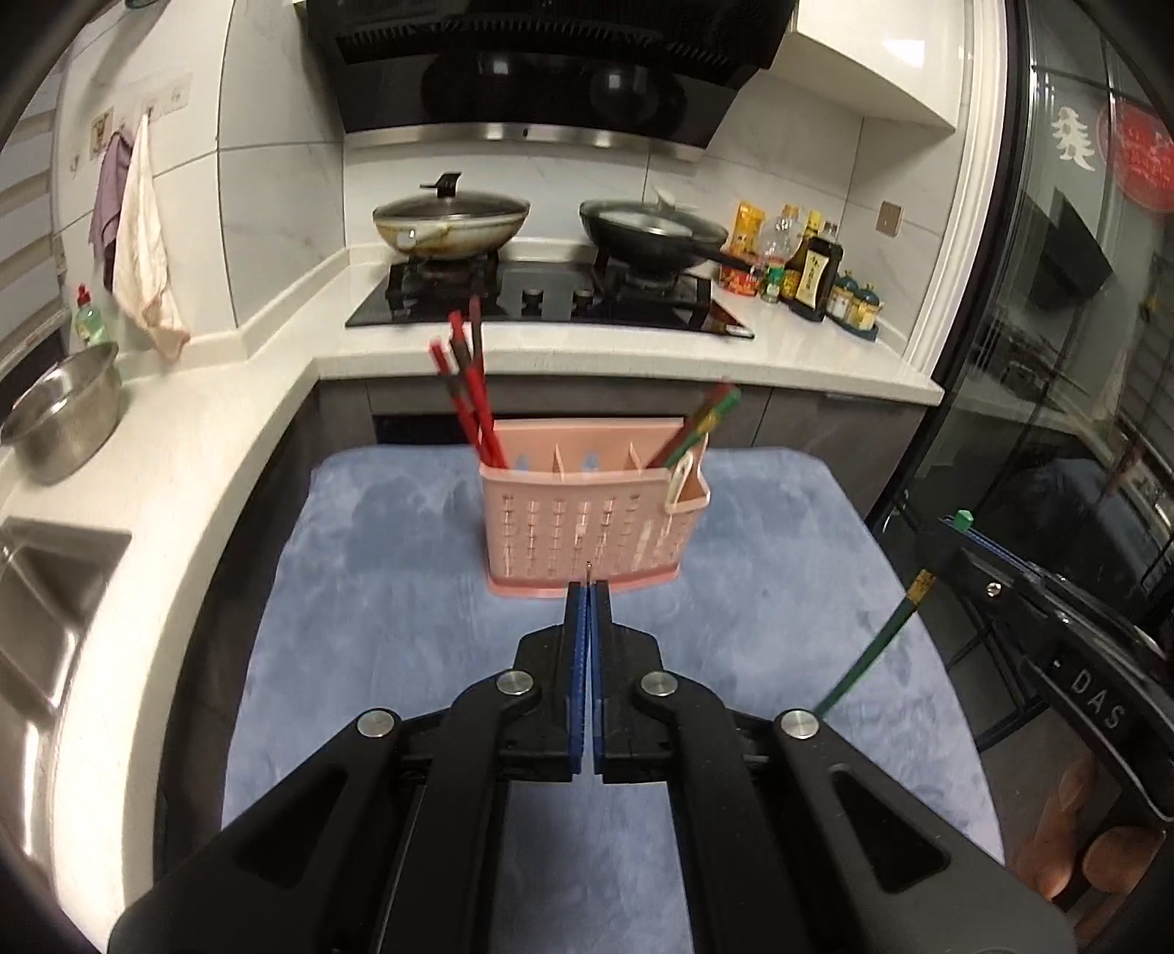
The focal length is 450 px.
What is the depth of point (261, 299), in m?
0.603
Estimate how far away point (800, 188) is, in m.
1.038
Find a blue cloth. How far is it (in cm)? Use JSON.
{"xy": [381, 610], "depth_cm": 36.7}
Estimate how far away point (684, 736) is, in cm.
6.6
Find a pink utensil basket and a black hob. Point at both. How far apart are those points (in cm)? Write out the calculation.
Pink utensil basket: at (577, 498), depth ≈ 33.1 cm
Black hob: at (560, 293), depth ≈ 87.2 cm
Offset across the image ≈ 39.5 cm
Depth offset = 87.2 − 33.1 = 54.1 cm
Total distance = √(offset across the image² + depth offset²) = √(39.5² + 54.1²) = 67.0 cm
